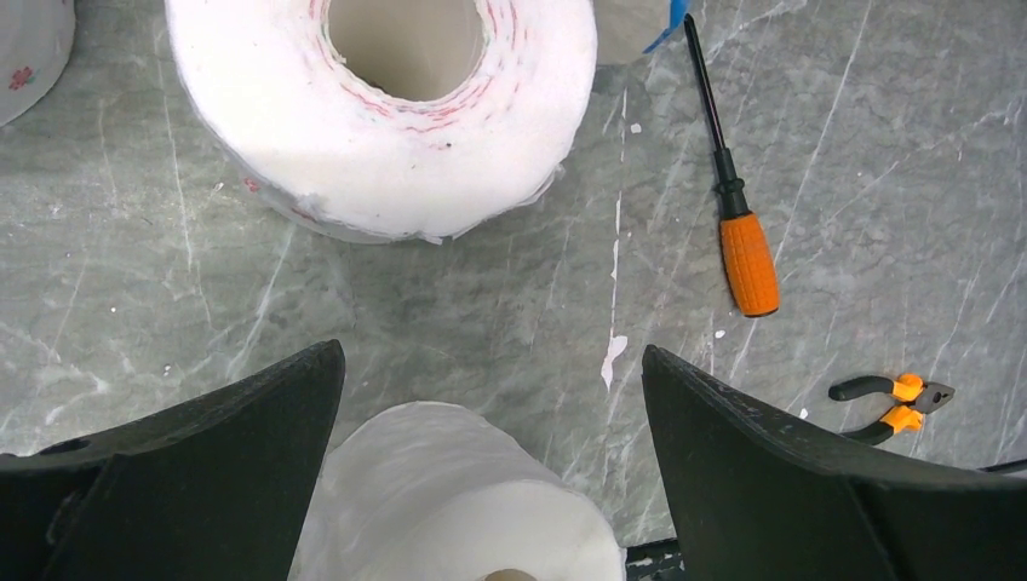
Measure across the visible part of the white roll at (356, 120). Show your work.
Actual size ≈ 9.8 cm
Endpoints: (205, 120), (580, 120)
Size in the image = 580 - 205 = 375 px
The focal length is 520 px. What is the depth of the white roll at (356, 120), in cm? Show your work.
Depth = focal length · actual size / size in the image = 520 · 9.8 / 375 = 13.6 cm
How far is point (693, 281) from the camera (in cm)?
32.7
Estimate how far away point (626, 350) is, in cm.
31.1
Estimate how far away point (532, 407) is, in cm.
28.9
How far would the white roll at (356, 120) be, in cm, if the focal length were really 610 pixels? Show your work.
Depth = focal length · actual size / size in the image = 610 · 9.8 / 375 = 15.9 cm
